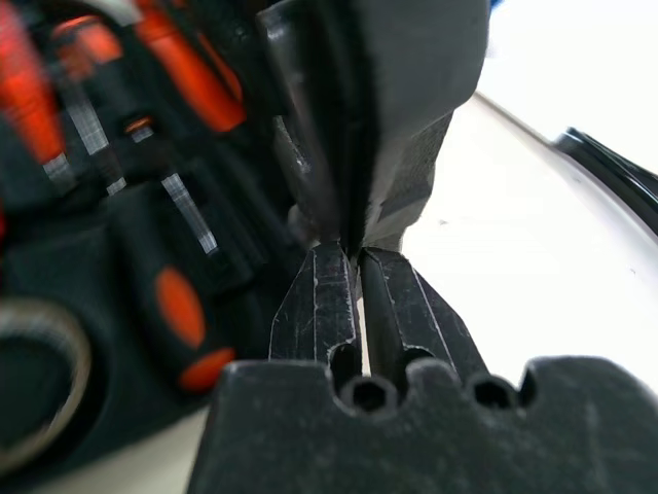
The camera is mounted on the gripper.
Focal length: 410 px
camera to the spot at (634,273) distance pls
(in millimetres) 239 millimetres.
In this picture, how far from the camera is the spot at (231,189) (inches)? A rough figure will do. 6 inches.
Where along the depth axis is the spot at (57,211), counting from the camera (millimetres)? 144 millimetres.
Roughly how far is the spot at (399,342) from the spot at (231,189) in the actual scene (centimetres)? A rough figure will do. 11 centimetres.
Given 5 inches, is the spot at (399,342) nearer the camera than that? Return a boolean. True
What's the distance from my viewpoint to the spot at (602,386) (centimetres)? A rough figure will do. 6 centimetres.
